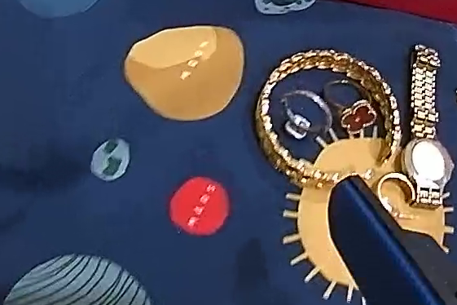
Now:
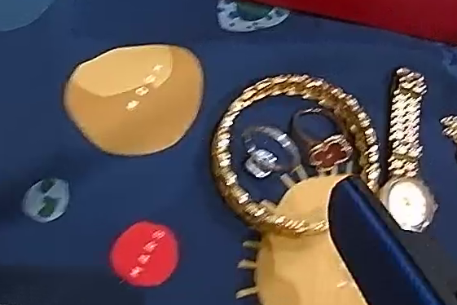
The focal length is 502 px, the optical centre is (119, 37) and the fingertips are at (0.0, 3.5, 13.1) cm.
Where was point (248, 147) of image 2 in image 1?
[287, 111]
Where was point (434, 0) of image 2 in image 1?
out of view
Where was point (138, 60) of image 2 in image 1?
[187, 38]
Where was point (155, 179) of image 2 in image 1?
[207, 140]
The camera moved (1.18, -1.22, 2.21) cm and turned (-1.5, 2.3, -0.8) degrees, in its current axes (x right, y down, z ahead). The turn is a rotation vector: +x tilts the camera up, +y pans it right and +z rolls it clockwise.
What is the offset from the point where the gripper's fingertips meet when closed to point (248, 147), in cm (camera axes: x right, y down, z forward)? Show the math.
In image 1: (287, 111)
Lens distortion: small
Corrected for the turn = (287, 111) rotated by (1.5, -2.3, 0.8) degrees = (263, 99)
Disparity in y = 99 − 147 = -48 px
Pixels from centre = 99 − 37 = 62 px
Depth = (focal length × move down − pixels from centre × move ahead) ÷ disparity = (502 × (-1.22) − 62 × 2.21) ÷ (-48) = (-612.44 − 137.02) ÷ (-48) = -749.46 ÷ (-48) = 15.6 cm
Right of the camera ≈ 4.2 cm
Down from the camera ≈ 3.6 cm
Offset = (right, down, depth) − fingertips = (4.2, 3.6, 15.6) − (0.0, 3.5, 13.1) = (4.2, 0.1, 2.5) cm
Between the fingers? no
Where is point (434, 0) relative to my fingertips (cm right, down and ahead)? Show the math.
In image 1: out of view, so can't triangulate
Estimated depth ≈ 17.1 cm
Right of the camera ≈ 12.5 cm
Down from the camera ≈ -1.5 cm
Offset = (right, down, depth) − fingertips = (12.5, -1.5, 17.1) − (0.0, 3.5, 13.1) = (12.5, -5.0, 4.0) cm
Between the fingers? no
